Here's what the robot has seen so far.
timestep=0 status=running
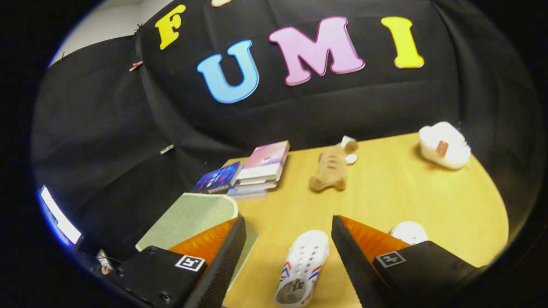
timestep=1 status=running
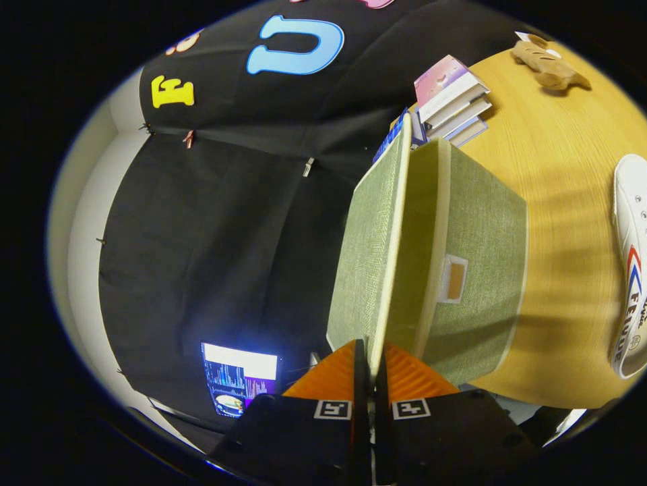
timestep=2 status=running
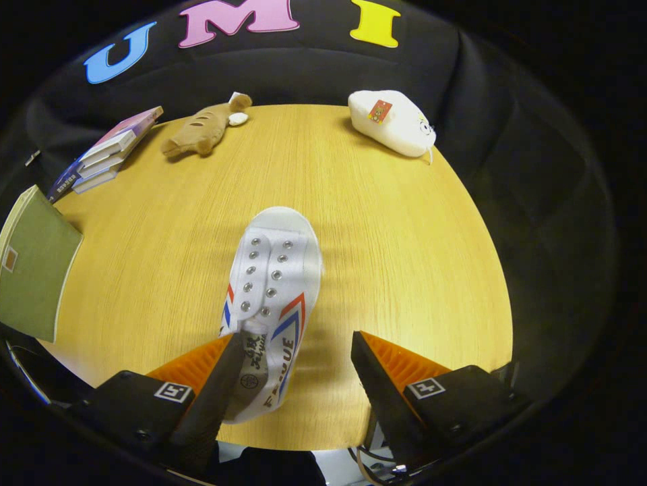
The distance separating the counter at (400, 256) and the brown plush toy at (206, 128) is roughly 44 cm.
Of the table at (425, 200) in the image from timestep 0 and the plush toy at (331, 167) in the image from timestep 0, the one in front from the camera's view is the table.
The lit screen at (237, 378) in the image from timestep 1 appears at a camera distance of 74 cm.
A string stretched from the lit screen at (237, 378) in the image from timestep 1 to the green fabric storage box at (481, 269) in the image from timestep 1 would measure 102 cm.
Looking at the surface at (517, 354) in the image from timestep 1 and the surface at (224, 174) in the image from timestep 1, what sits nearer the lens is the surface at (517, 354) in the image from timestep 1.
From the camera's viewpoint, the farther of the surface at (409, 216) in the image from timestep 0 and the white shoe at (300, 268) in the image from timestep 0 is the surface at (409, 216) in the image from timestep 0.
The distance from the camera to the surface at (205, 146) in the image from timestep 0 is 112 cm.
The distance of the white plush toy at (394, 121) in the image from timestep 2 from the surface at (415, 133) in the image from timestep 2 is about 5 cm.
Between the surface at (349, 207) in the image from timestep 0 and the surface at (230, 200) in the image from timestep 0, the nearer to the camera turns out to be the surface at (230, 200) in the image from timestep 0.
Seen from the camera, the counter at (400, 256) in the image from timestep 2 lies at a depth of 26 cm.
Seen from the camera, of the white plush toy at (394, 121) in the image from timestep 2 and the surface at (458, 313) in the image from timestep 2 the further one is the white plush toy at (394, 121) in the image from timestep 2.
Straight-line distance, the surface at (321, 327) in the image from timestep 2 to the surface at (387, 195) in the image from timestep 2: 23 cm.
